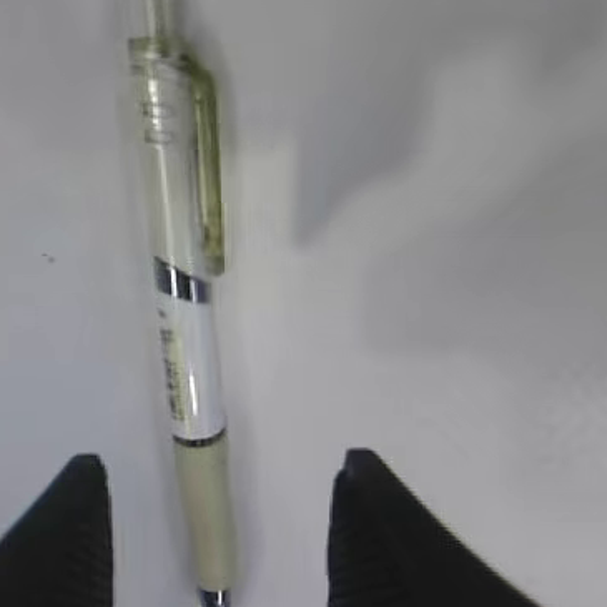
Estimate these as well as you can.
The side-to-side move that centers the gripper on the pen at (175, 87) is 6 mm left.
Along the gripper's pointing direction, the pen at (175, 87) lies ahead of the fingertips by 58 mm.
